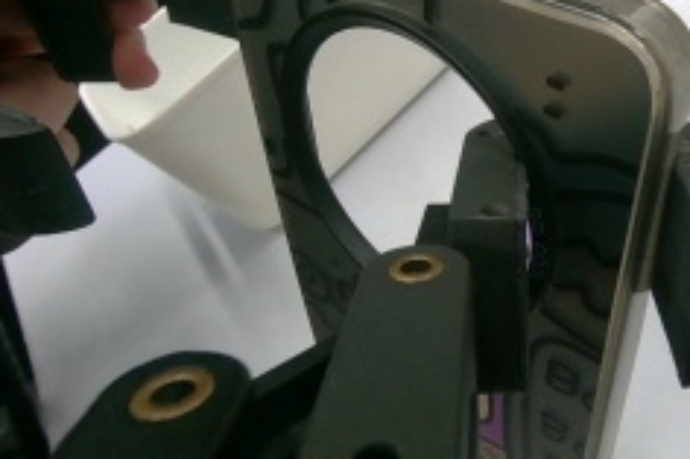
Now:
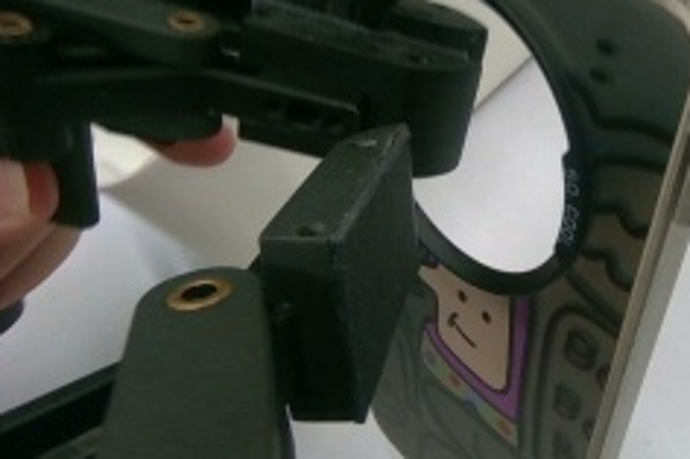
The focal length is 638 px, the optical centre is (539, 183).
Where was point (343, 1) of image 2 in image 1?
moved
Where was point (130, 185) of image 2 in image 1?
[142, 138]
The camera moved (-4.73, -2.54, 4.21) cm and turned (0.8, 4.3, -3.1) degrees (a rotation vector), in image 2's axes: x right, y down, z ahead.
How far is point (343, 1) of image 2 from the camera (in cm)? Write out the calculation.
In image 1: it moved, so can't triangulate
Estimated depth ≈ 12.2 cm
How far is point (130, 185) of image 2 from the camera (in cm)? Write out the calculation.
In image 1: (142, 138)
Lens distortion: small
Without the rotation = (142, 138) rotated by (-0.8, -4.3, 3.1) degrees = (76, 121)
Disparity in y = 121 − 185 = -64 px
Pixels from centre = 121 − 183 = -62 px
Depth = (focal length × move down − pixels from centre × move ahead) ÷ disparity = (638 × (-2.54) − (-62) × 4.21) ÷ (-64) = (-1620.52 − (-261.02)) ÷ (-64) = -1359.5 ÷ (-64) = 21.2 cm
